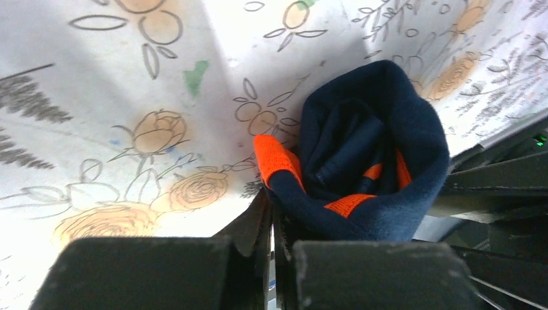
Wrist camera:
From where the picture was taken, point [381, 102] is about 11 cm away.
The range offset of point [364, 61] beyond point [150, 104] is 3 cm.
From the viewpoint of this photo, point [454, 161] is 27 cm away.
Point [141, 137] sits 9 cm from the camera.
